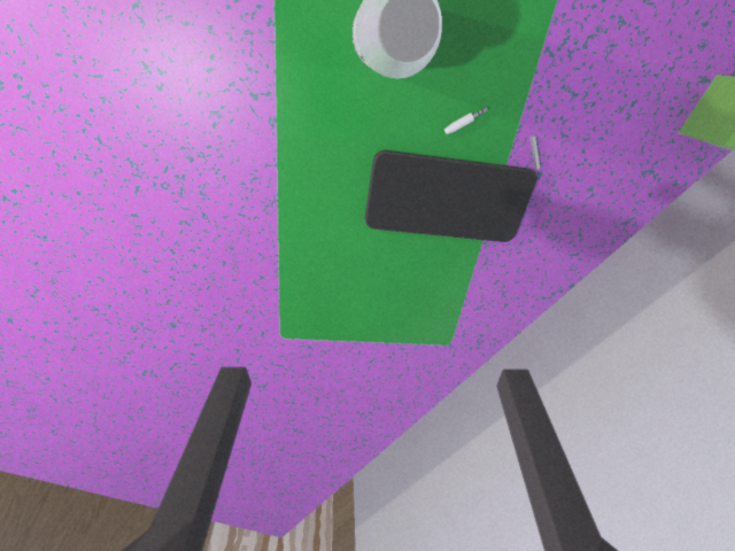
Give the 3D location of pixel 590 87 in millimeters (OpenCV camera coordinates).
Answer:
(192, -161, 314)

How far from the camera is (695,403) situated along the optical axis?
0.429m

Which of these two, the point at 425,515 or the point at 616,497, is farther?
the point at 425,515

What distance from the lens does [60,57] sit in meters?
0.279

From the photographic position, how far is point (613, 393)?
50.8cm

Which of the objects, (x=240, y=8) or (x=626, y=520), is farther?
(x=626, y=520)

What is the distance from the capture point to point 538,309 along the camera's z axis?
442 millimetres

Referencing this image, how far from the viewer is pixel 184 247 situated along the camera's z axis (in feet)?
1.208

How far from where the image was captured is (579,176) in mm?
356

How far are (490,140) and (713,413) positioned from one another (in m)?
0.401

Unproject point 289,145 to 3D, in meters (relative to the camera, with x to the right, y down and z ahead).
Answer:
(-0.068, -0.115, 0.322)

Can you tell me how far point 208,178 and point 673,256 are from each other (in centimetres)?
62.3

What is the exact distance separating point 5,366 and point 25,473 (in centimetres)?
23.1

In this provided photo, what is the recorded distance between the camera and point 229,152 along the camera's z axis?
323 mm

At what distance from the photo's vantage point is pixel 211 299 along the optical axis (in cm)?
40.3

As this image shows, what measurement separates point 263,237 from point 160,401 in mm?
289

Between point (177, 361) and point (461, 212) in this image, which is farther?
point (177, 361)
